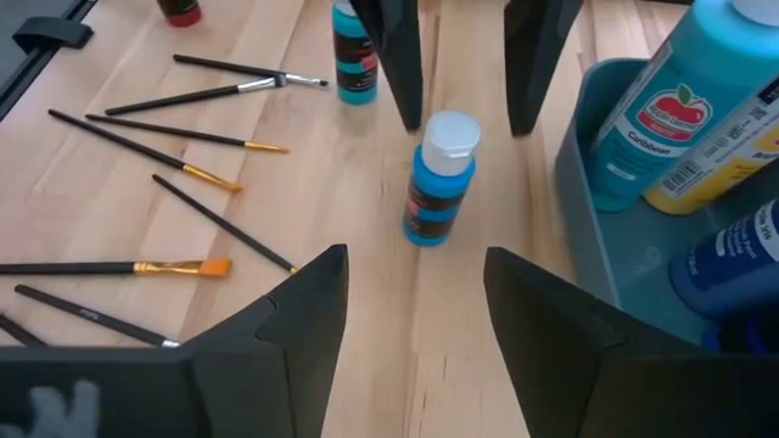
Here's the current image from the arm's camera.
The lateral and vertical move bringing the gripper in line with the blue paint bottle at (440, 183) is 0.017m right and 0.002m up.
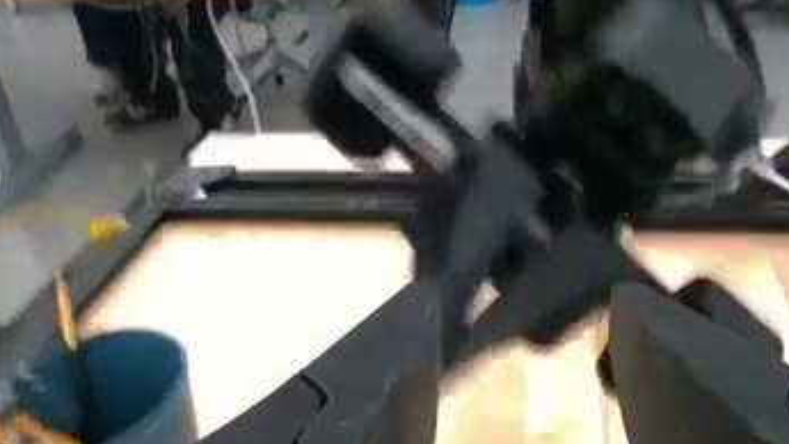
The lateral and vertical move bringing the gripper in line with the dark blue cup at (99, 397) is 0.186m left and 0.159m down.
